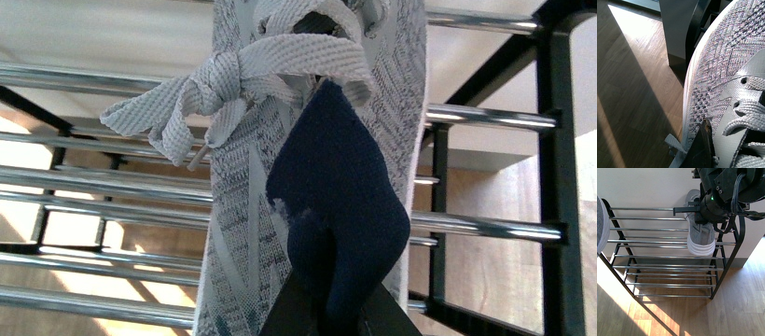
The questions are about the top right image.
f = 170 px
Input: Please compute the straight-line distance between the dark skirting at pixel 676,61 and the spot at 746,129. Roughly is fine. Write numbers in words.
Output: seventy-one centimetres
Input: Judge whether the dark skirting at pixel 676,61 lies more than 40 centimetres away from the camera.
Output: yes
Input: Tell me if the spot at 666,123 is nearer to the camera than 30 centimetres.
Output: no
